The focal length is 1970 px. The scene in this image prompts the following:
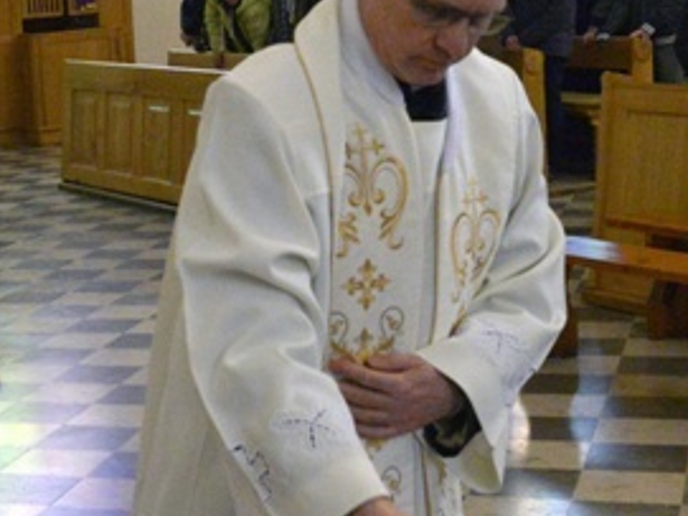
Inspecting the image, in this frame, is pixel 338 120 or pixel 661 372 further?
pixel 661 372

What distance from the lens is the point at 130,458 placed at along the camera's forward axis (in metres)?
6.52

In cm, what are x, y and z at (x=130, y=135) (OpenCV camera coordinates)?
(-138, -79, 1286)

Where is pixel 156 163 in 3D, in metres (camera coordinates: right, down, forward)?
(-1.19, -0.60, 12.59)

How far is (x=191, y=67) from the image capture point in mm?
13256

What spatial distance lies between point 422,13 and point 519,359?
456 mm

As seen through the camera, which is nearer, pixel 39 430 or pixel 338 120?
pixel 338 120

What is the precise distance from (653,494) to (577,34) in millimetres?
8082

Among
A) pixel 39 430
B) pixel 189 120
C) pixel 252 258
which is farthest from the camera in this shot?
pixel 189 120

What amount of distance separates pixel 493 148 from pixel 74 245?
875 centimetres

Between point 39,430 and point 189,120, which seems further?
point 189,120

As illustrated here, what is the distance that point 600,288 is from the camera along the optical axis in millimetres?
8693

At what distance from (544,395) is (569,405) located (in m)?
0.20

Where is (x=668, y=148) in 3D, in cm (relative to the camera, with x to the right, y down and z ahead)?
(139, -47, 839)

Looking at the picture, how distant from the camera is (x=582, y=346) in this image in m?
7.90

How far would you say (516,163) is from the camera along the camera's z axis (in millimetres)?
2576

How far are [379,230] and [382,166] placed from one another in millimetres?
78

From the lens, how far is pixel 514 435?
6506mm

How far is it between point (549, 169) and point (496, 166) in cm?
1028

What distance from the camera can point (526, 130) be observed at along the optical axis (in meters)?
2.60

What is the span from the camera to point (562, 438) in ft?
21.4

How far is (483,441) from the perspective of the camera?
7.84 ft

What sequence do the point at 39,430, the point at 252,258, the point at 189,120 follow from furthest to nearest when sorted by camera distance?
the point at 189,120, the point at 39,430, the point at 252,258
